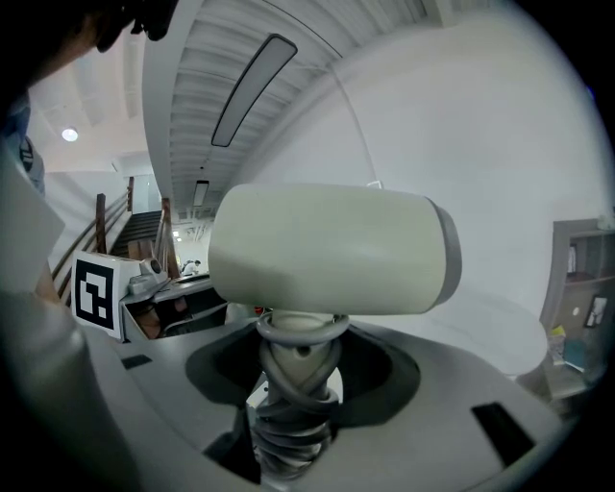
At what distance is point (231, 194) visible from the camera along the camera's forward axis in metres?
0.068

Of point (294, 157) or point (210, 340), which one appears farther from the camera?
point (294, 157)

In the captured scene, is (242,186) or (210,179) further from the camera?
(210,179)

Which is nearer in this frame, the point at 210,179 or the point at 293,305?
the point at 293,305

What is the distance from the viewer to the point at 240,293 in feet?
0.218

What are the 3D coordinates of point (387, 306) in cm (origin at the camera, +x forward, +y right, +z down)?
(6.3, 4.0, 3.0)

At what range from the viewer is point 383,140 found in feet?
2.378

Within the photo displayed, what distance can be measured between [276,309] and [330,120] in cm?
136.5

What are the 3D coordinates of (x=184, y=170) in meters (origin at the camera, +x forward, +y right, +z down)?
(1.828, -2.032, -1.256)

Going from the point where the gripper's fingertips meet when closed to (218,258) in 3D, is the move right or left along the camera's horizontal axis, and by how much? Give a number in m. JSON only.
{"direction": "left", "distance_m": 0.035}

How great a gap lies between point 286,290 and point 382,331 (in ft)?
0.176

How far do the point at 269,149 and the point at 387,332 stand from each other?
1.987 metres

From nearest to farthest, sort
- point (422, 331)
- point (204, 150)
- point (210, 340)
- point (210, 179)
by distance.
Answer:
point (210, 340) < point (422, 331) < point (204, 150) < point (210, 179)

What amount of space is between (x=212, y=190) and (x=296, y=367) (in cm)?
384.7

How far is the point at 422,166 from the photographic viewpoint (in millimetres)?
619

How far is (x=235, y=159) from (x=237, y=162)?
12.4cm

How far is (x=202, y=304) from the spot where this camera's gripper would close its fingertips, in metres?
0.095

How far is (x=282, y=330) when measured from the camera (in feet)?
0.220

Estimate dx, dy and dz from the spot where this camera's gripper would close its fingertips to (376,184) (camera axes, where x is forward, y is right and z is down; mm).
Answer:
(683, 424, -428)

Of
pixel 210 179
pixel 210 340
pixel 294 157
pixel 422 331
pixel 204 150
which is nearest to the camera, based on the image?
pixel 210 340

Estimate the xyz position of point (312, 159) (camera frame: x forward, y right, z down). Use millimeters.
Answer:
(1143, 48, -751)

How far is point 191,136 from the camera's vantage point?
124.1cm

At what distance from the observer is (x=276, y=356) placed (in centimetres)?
6.7

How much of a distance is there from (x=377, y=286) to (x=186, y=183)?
3432 mm

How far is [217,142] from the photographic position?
46.01 inches

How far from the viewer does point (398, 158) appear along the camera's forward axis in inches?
27.44

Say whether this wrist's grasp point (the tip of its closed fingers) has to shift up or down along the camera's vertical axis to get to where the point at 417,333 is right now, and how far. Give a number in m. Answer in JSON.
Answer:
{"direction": "down", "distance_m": 0.469}
